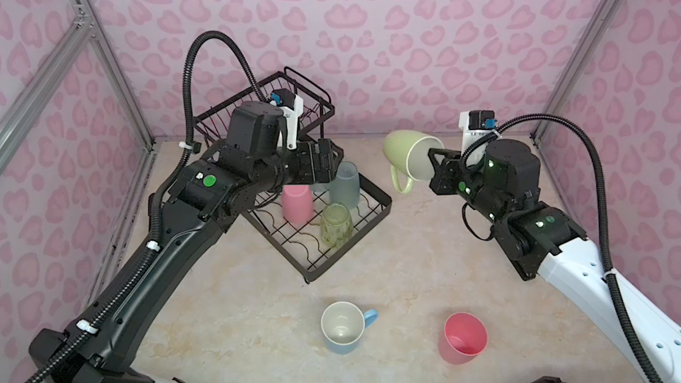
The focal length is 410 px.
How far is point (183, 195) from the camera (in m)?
0.476
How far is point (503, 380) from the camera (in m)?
0.810
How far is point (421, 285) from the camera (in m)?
0.938
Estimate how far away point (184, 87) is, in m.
0.511
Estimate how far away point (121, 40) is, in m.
1.010
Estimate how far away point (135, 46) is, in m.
1.026
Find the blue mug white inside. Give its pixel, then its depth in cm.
(343, 323), 86.5 cm
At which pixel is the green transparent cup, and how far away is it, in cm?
(337, 227), 91.9 cm
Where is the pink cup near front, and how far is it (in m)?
(463, 337), 0.848 m
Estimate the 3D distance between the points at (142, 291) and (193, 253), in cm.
6.6
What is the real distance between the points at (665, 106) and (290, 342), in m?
0.900
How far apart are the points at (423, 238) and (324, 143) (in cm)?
51.3
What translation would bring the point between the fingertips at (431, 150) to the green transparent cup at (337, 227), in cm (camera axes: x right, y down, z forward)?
-16.9, 16.3, 15.9
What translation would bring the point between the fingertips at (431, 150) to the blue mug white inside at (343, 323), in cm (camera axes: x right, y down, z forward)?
-15.7, 35.9, 10.4
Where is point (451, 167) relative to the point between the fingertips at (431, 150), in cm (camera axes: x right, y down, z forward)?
0.5, 3.2, -10.3
